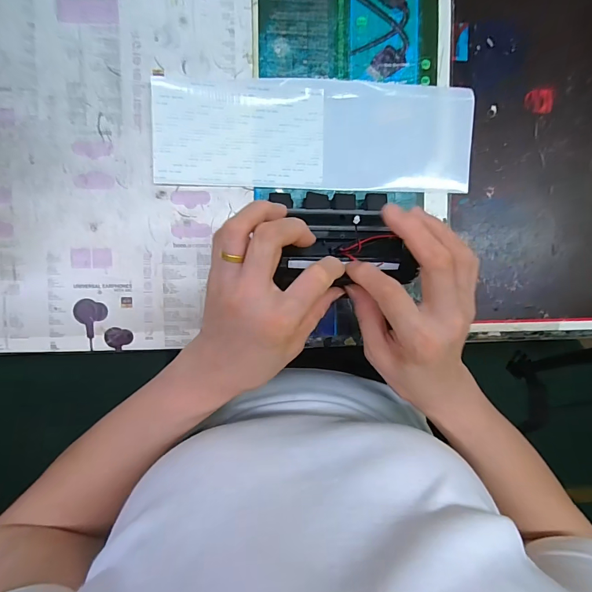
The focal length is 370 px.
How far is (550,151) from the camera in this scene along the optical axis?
371 millimetres

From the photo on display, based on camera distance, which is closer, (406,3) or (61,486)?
(61,486)

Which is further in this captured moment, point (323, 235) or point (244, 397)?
point (244, 397)

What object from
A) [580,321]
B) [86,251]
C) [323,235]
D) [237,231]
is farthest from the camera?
[580,321]

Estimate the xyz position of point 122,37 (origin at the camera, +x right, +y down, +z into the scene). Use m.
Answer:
(-0.160, -0.238, 0.339)

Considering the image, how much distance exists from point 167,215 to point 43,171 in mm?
117

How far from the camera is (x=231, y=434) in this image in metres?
0.274

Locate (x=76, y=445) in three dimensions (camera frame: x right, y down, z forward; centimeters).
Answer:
(-18.9, 12.9, 31.8)

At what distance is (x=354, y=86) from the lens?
0.355m

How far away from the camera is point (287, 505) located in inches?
8.45

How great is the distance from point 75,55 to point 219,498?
1.287 ft

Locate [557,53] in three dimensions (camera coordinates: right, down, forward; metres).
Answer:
(0.262, -0.243, 0.368)

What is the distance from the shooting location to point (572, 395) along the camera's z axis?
23.74 inches

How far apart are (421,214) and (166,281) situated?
0.234 meters

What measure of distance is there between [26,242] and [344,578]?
368 mm

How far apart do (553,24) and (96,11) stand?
1.442 ft

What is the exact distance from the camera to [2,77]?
335mm

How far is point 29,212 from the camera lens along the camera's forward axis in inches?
13.38

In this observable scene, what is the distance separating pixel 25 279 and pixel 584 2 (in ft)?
1.990

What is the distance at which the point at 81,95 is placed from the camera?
33.8cm

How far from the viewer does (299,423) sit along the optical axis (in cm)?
29.3

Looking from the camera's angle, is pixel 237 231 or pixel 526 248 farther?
pixel 526 248

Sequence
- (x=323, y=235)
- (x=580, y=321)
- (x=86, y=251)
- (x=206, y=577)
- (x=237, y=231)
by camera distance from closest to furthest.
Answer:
(x=206, y=577), (x=237, y=231), (x=323, y=235), (x=86, y=251), (x=580, y=321)
